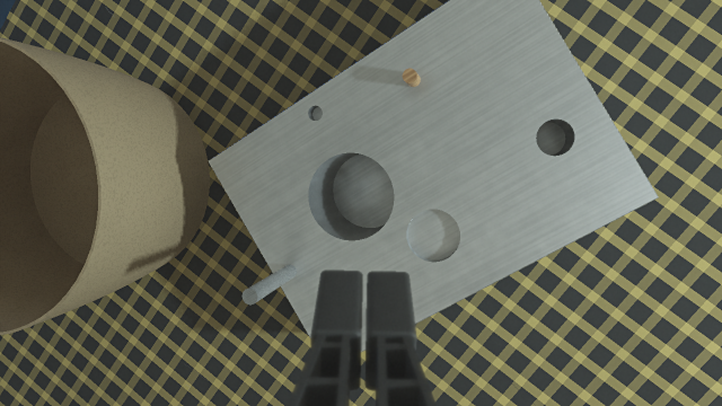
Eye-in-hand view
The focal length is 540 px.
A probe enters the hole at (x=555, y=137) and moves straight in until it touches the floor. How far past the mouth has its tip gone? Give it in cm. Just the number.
2.9
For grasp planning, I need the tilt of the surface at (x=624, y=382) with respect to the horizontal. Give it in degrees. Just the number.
0
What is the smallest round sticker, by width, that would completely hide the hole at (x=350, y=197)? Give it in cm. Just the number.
4.7
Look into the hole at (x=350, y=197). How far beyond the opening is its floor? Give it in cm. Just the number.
5.2
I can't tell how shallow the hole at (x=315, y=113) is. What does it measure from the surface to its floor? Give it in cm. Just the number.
0.8
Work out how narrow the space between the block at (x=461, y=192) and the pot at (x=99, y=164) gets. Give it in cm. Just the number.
2.7
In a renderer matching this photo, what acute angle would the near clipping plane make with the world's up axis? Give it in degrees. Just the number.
77
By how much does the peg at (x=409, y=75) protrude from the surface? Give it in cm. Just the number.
1.6
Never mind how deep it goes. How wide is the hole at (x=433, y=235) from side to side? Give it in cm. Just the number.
2.8
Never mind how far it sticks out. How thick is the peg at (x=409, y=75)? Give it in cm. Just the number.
0.7
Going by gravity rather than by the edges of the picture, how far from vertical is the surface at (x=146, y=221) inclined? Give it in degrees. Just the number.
1
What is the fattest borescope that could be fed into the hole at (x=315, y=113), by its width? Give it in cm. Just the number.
0.8
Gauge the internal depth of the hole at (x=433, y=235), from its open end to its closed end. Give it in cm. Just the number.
0.5
